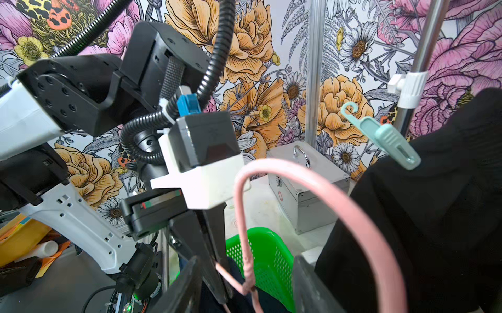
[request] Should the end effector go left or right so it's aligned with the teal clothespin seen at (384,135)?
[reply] right
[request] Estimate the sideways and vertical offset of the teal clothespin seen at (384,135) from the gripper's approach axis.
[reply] 10.4 cm right / 4.6 cm up
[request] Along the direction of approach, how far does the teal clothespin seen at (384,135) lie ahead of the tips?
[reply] approx. 6.7 cm
